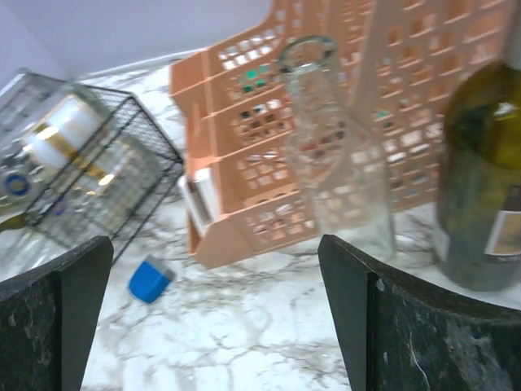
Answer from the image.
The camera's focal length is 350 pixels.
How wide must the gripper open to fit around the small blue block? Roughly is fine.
4 cm or so.

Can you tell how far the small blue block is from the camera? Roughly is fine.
About 43 cm from the camera.

